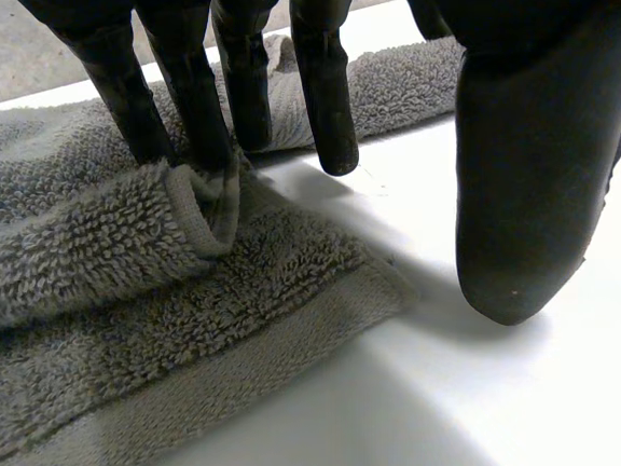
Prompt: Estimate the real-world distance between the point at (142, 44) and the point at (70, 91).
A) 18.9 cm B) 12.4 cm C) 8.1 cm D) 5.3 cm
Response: B) 12.4 cm

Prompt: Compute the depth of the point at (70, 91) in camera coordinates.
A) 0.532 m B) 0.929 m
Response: A) 0.532 m

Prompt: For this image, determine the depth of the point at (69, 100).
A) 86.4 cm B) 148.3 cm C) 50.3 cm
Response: C) 50.3 cm

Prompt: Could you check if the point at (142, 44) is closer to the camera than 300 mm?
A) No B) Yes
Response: A) No

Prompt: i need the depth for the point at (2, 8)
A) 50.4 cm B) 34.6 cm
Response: A) 50.4 cm

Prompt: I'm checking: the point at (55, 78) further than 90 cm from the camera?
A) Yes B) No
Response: B) No

